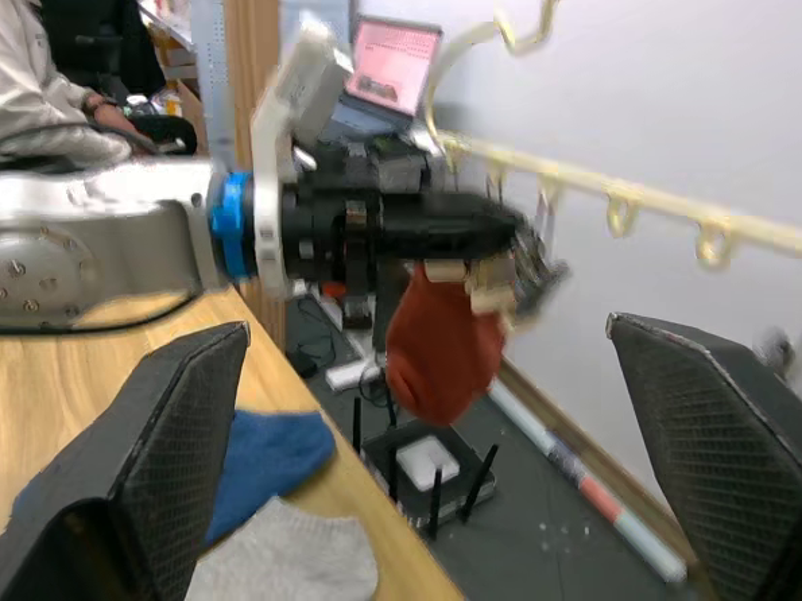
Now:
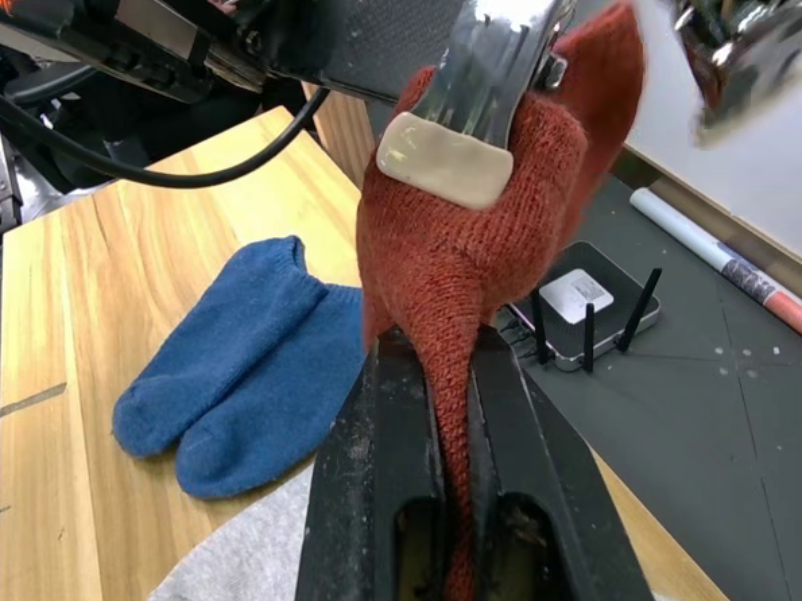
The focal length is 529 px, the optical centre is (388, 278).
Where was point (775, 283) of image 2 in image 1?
[586, 468]
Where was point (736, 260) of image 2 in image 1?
[558, 446]
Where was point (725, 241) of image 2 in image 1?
[552, 430]
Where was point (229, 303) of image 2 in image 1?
hidden
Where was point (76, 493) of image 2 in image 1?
out of view
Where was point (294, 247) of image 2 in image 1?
hidden
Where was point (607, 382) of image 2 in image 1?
[447, 549]
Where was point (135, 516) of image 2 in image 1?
out of view
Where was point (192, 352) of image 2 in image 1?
hidden
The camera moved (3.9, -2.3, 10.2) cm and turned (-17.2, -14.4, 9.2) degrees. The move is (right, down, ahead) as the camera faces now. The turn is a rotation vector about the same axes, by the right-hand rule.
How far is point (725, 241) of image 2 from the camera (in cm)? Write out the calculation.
Match in image 1: (552, 430)
Lens distortion: small
Corrected for the turn = (552, 430) rotated by (17.2, 14.4, -9.2) degrees = (717, 234)
Shift in x = 717 − 725 = -8 px, too small to triangulate
Depth ≈ 113.4 cm
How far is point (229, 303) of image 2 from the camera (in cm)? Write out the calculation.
Match in image 1: hidden, so can't triangulate
Depth ≈ 36.2 cm
